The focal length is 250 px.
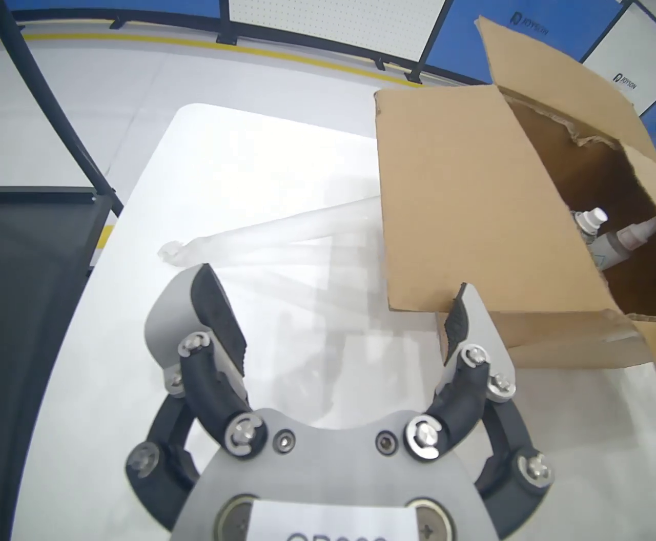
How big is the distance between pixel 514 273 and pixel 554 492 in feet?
0.854

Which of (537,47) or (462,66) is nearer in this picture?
(537,47)

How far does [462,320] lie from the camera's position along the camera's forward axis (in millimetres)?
101

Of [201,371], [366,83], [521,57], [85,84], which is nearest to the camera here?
[201,371]

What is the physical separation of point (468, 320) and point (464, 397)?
36 millimetres

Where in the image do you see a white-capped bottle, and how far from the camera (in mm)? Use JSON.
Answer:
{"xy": [592, 222], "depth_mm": 239}

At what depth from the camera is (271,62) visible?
5.420ft

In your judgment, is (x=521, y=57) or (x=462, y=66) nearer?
(x=521, y=57)

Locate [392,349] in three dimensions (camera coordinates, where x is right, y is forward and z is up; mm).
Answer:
(60, 245, -79)

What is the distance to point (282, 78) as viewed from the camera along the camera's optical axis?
1586 millimetres

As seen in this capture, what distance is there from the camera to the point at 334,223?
306mm

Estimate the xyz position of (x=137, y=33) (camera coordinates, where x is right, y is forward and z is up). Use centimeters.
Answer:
(-133.2, 148.6, 161.1)

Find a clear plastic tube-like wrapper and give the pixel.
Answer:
[287, 234]

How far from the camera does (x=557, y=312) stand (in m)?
0.119

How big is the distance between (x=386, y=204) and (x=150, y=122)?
1.501 meters

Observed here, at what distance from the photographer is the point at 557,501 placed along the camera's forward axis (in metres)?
0.207

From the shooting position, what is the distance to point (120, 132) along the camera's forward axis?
1.051 meters

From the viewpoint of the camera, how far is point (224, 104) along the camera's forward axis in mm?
1338

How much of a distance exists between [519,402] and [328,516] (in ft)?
0.952
